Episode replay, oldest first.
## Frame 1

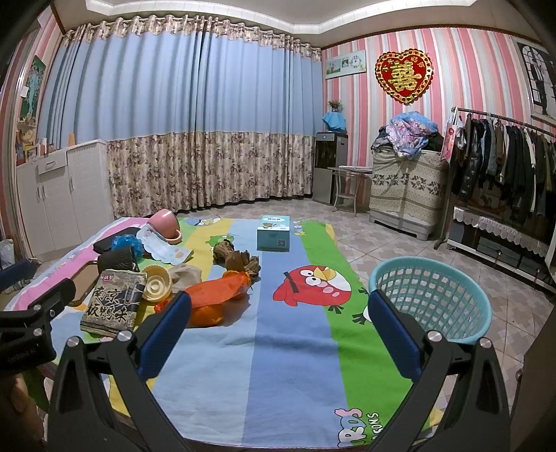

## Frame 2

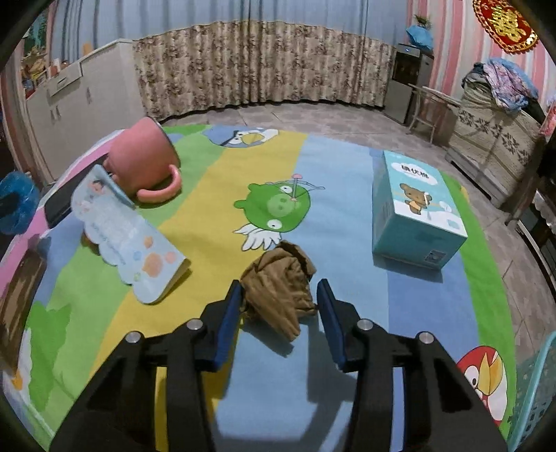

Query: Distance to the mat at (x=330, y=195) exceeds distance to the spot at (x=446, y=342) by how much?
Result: 103 mm.
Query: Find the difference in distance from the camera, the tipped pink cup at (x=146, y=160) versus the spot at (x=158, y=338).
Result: 106 mm.
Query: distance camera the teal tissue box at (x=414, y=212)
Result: 133 mm.
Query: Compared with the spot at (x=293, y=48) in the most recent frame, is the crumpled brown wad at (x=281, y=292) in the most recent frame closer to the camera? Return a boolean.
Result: True
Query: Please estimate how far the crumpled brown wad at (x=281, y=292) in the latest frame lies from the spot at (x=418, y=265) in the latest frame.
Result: 124 mm.
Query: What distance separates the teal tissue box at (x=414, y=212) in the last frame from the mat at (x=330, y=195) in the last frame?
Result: 91 mm.
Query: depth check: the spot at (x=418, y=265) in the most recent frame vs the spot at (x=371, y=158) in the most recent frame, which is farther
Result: The spot at (x=371, y=158) in the most recent frame.
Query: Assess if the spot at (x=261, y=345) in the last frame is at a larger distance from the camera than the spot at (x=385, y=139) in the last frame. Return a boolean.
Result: False
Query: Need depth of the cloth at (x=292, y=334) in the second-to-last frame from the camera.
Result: 235 mm.
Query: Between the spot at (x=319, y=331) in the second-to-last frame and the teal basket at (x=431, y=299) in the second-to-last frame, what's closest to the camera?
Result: The spot at (x=319, y=331) in the second-to-last frame.
